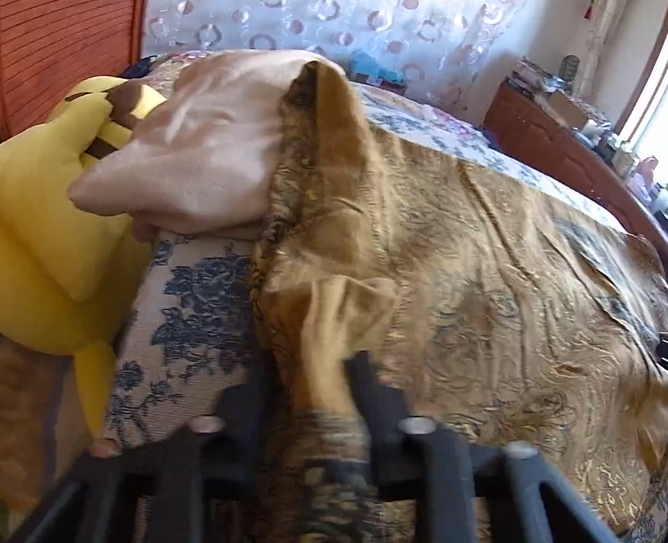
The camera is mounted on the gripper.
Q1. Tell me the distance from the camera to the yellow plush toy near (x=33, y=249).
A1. It's roughly 18.6 cm from the lens.

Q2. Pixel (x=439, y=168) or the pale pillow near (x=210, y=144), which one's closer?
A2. It looks like the pale pillow near (x=210, y=144) is nearer.

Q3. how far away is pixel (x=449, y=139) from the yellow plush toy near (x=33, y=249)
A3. Around 41.3 cm.

